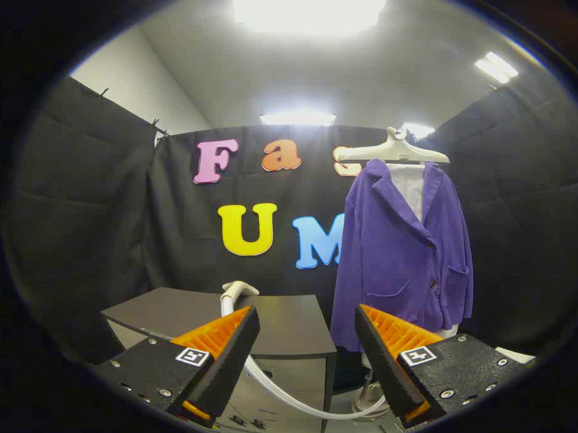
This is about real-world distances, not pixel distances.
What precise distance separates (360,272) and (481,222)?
0.760 metres

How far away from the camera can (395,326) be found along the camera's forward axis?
0.093 m

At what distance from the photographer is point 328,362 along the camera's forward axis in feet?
0.776

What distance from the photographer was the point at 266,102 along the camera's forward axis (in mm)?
2239

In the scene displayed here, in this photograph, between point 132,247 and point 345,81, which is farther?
point 345,81

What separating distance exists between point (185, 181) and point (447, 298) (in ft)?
4.325

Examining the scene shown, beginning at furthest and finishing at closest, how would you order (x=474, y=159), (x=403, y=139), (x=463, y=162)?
(x=463, y=162), (x=474, y=159), (x=403, y=139)

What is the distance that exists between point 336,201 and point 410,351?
106.0 centimetres

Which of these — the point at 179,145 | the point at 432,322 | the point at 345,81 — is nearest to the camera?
the point at 432,322

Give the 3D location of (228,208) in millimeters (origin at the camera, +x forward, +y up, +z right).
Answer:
(1054, 48, -320)

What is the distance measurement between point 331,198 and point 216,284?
809mm

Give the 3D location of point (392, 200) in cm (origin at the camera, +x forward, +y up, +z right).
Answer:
(44.7, 4.6, 24.8)

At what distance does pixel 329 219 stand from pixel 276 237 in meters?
0.303

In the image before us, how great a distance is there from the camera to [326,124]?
1.217 meters

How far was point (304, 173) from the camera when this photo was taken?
3.663 feet

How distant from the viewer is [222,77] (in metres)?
1.649

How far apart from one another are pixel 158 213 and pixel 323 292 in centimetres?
102.6

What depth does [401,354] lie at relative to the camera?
5.9cm

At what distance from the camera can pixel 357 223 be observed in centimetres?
47.9

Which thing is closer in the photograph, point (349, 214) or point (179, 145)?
point (349, 214)

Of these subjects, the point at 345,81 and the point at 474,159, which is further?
the point at 345,81

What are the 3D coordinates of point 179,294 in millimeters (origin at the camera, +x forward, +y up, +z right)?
(532, -275, -352)

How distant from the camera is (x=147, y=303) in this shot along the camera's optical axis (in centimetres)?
41.2
